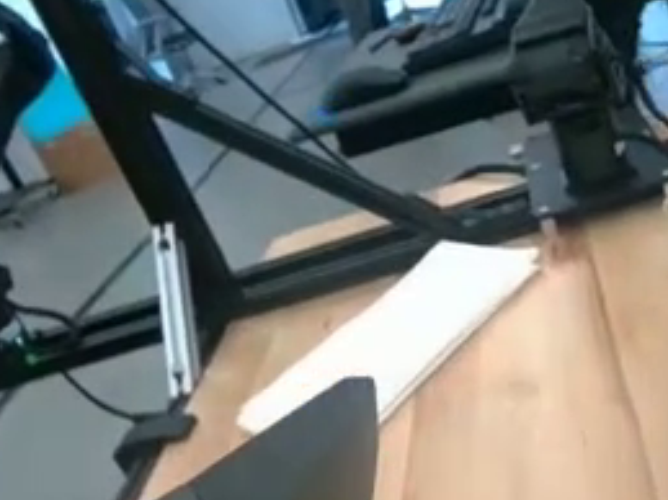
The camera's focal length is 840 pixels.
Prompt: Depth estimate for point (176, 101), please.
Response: 72.9 cm

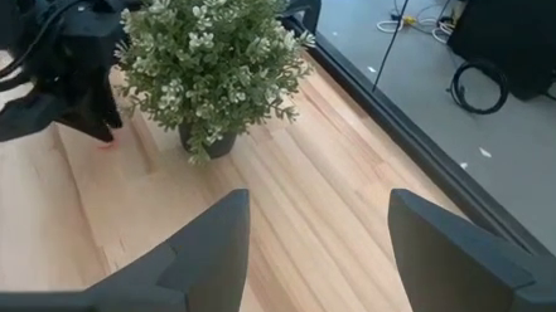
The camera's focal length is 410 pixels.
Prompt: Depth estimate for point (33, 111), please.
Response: 33.3 cm

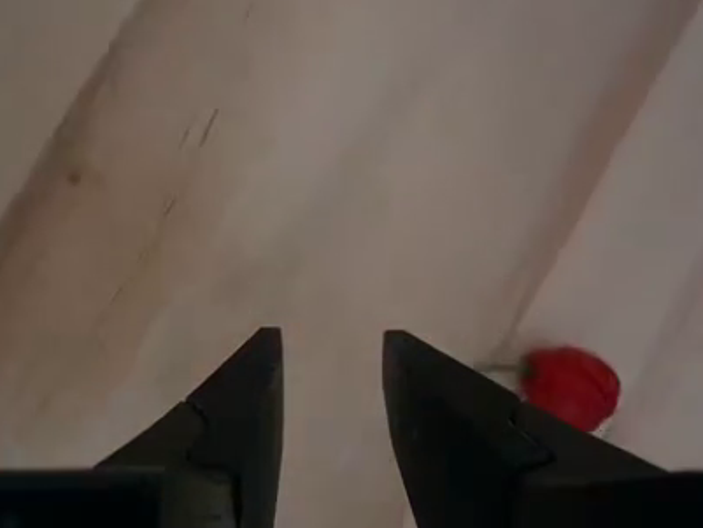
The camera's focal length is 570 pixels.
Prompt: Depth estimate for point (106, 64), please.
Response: 14.4 cm

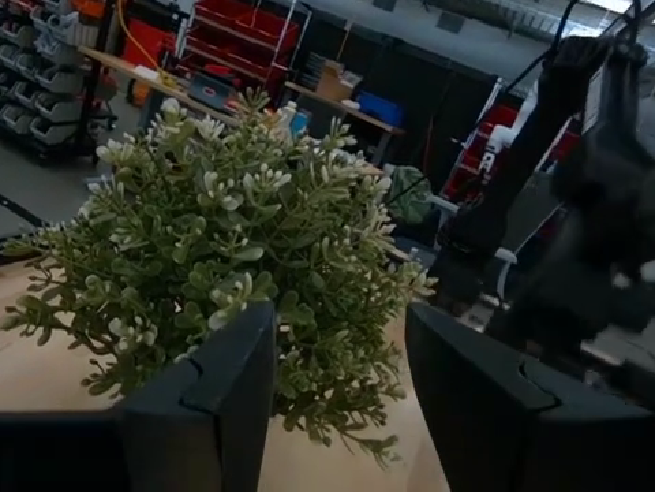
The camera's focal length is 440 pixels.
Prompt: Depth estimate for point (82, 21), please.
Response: 295.8 cm

